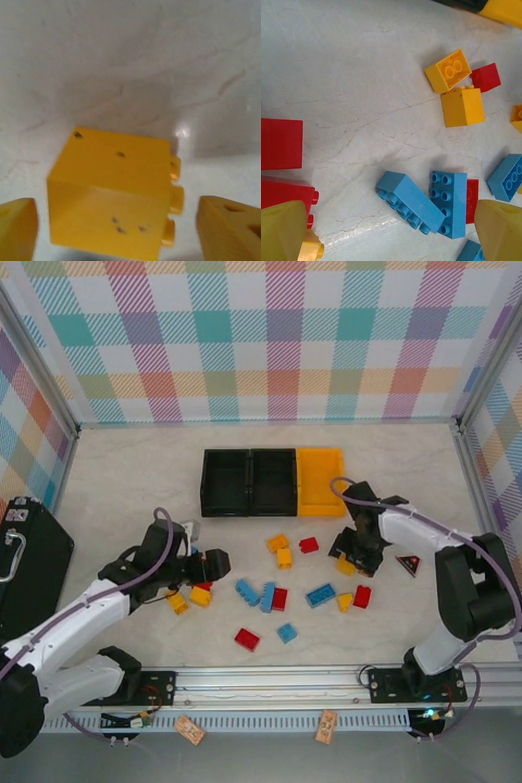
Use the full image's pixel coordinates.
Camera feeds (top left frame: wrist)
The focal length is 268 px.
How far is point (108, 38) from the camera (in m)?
0.091
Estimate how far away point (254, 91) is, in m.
0.091
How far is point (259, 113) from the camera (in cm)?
9.4
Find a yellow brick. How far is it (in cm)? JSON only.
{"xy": [109, 202], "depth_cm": 8.1}
